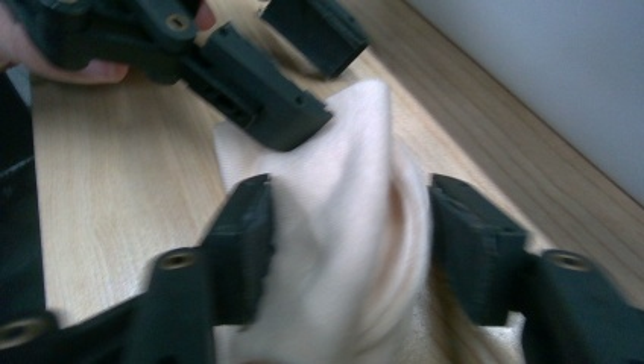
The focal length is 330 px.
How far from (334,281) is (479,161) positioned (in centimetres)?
7.6

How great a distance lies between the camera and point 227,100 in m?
0.098

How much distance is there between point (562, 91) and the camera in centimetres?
10.3

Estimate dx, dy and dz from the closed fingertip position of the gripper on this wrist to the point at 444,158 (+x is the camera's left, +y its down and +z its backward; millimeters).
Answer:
(-36, -15, -9)

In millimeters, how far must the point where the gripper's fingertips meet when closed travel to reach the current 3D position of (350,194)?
35

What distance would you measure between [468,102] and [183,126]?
0.124 m

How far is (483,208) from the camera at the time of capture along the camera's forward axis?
0.073m

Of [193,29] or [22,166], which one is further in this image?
[22,166]

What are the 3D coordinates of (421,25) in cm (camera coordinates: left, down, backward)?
(-4.7, -7.3, -15.3)

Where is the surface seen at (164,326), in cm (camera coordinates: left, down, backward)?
(2.3, 2.2, -4.9)

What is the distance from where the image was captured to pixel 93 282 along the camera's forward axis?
0.123m

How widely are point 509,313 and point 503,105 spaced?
0.285ft

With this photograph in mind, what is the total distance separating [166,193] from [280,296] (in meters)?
0.083

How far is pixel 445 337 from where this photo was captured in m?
0.096

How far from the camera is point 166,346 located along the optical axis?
0.046m

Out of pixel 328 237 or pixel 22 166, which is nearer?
pixel 328 237

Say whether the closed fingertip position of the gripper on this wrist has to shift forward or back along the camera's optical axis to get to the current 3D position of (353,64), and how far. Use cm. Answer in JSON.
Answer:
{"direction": "forward", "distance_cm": 3.7}

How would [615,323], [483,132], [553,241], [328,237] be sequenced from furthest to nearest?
[483,132], [553,241], [328,237], [615,323]

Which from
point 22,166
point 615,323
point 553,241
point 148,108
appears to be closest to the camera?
point 615,323

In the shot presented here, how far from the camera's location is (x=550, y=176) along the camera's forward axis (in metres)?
0.111

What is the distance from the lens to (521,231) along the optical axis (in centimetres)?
6.4

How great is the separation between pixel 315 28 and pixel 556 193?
0.347ft

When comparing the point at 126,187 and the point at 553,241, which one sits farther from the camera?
the point at 126,187

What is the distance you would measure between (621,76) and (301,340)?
0.102 meters

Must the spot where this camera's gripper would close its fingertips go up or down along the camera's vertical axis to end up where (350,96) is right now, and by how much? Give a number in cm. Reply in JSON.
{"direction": "up", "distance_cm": 3.0}

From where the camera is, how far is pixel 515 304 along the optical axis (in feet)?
0.222

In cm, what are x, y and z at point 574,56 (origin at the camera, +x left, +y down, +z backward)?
(-7.1, -3.5, -9.2)
